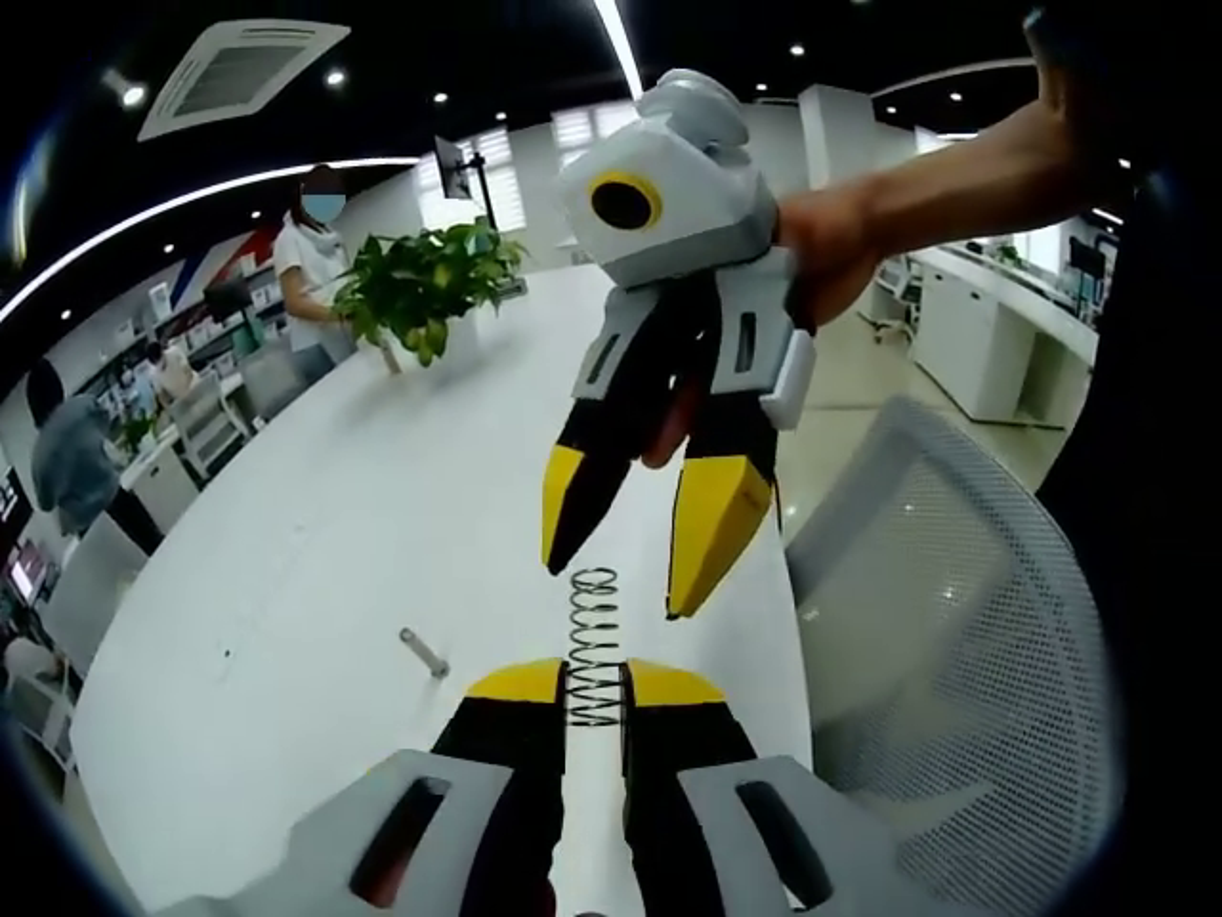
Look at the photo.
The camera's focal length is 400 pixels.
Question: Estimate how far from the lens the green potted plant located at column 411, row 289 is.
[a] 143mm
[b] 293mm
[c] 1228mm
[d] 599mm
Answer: [d]

